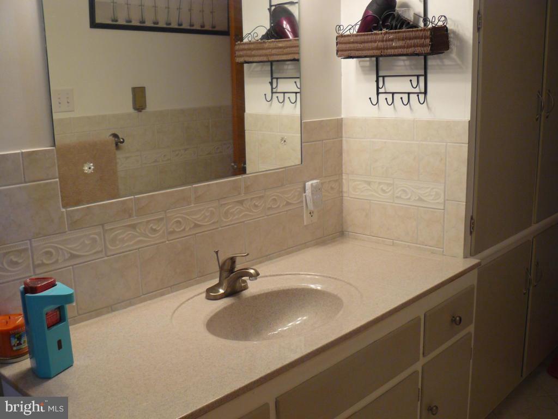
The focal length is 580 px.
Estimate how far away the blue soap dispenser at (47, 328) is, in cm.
125.8
